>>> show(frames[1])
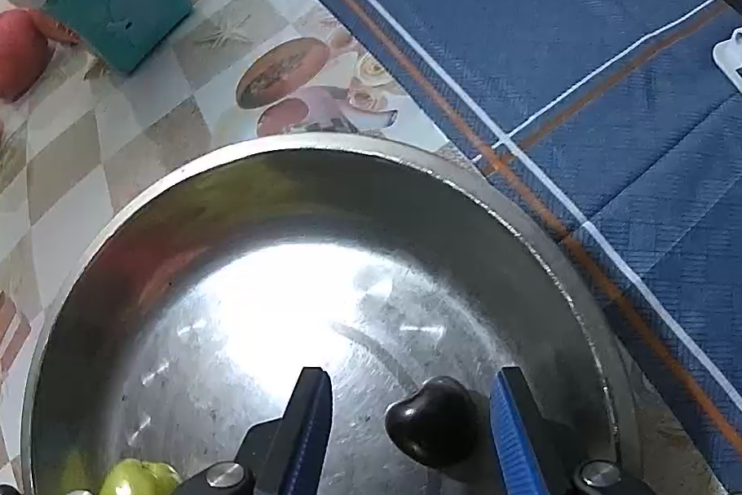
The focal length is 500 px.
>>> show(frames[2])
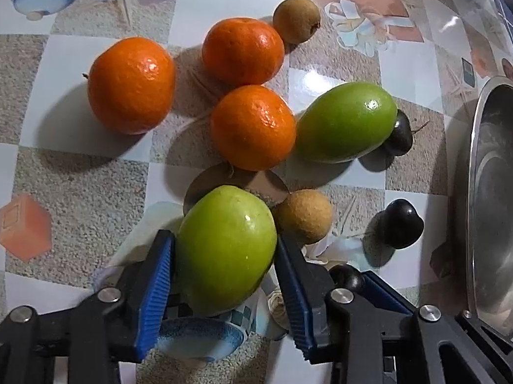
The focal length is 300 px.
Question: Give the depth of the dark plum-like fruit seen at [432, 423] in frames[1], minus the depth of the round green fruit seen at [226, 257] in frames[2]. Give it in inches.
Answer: 1.7

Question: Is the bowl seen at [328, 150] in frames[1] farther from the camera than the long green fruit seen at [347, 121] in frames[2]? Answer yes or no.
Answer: Yes.

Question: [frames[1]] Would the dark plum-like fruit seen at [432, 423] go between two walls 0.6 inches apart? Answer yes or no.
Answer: No.

